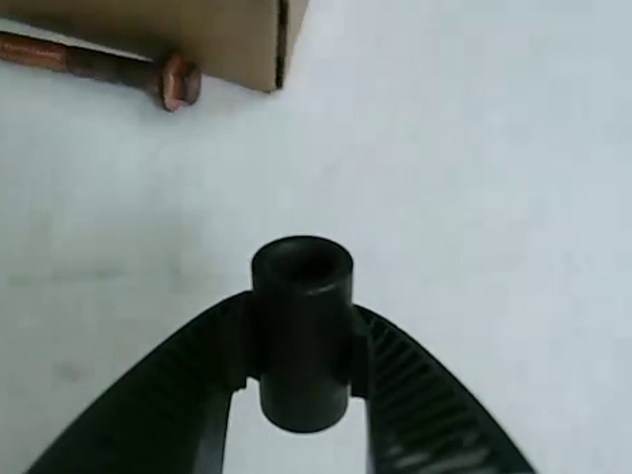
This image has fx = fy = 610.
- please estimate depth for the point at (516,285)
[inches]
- 8.2 inches, roughly.
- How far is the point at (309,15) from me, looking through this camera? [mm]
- Roughly 237 millimeters.
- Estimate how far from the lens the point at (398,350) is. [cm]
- Depth: 11.5 centimeters.
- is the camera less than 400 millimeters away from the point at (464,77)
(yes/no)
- yes
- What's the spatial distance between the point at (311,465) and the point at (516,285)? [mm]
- Estimated: 90 millimeters.
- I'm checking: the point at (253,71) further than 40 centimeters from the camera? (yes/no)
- no
